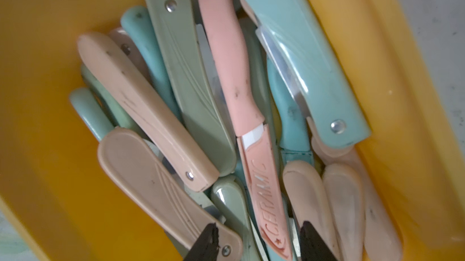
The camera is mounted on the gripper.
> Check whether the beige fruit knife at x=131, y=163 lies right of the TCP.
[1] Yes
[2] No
[2]
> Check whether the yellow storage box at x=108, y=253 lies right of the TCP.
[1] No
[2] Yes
[1]
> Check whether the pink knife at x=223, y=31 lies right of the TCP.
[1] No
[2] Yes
[1]
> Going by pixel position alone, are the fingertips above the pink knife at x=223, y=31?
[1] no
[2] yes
[1]
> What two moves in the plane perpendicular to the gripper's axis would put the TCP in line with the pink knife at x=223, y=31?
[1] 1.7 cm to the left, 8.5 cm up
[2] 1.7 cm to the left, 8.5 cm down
[1]
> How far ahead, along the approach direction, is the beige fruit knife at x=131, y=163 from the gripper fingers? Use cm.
1.9 cm.
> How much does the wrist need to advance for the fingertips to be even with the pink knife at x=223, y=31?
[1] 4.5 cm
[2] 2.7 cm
[1]
